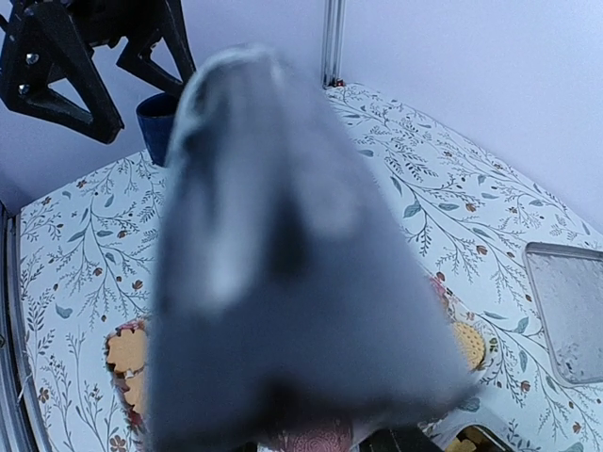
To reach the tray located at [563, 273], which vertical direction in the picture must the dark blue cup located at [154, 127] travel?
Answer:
Down
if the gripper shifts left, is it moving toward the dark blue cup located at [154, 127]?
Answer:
Yes
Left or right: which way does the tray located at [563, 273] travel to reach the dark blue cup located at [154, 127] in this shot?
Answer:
Left
